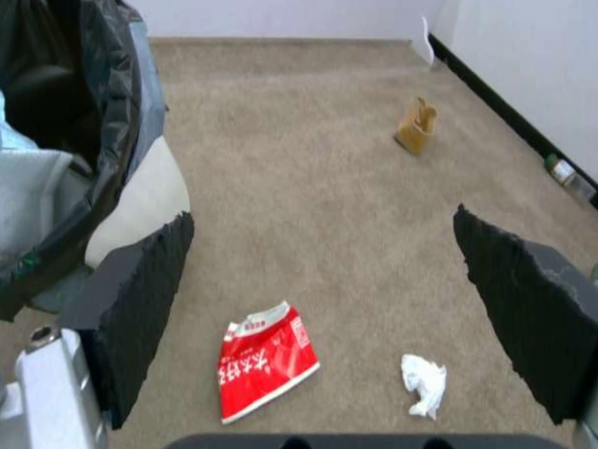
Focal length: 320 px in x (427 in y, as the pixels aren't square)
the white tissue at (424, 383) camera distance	54 centimeters.
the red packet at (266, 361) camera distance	49 centimeters.
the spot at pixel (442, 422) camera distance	54 centimeters.
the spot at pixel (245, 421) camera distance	46 centimeters.
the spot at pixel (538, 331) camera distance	8 centimeters.
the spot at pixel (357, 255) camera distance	70 centimeters.
